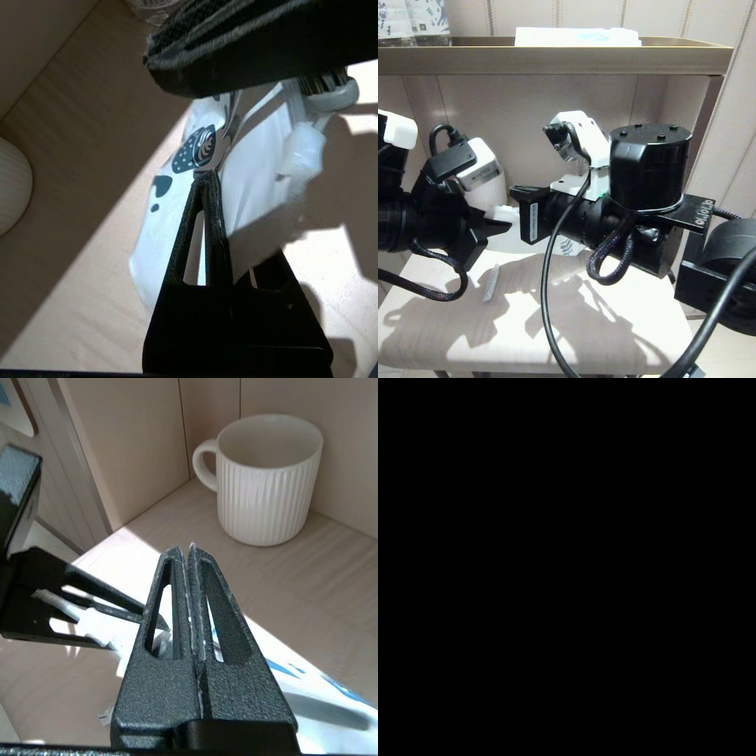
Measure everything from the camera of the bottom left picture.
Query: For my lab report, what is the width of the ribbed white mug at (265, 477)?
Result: About 10.0 cm.
